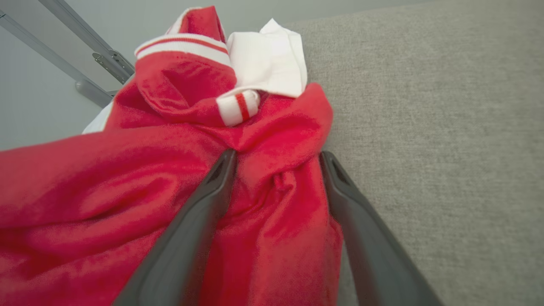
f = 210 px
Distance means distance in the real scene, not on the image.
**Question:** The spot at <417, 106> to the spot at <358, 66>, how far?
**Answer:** 0.038 m

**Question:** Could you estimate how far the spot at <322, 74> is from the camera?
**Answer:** 0.120 m

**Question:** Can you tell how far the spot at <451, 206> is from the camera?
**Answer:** 0.075 m

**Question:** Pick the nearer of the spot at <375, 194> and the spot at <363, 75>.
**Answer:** the spot at <375, 194>

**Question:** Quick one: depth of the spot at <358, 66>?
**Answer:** 0.115 m

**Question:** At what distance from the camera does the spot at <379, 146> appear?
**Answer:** 0.092 m

